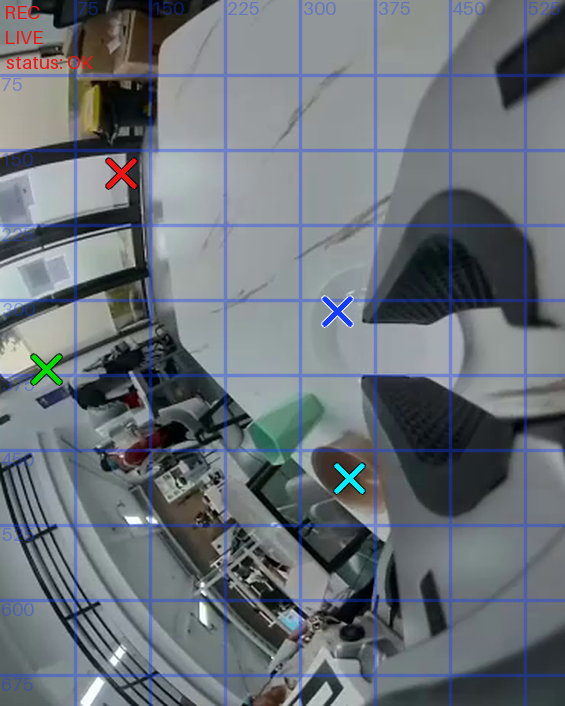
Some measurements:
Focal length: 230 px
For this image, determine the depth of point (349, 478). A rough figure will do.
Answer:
1 ft
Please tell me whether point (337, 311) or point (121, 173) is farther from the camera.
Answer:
Point (121, 173)
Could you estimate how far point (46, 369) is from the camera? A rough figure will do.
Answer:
7 ft
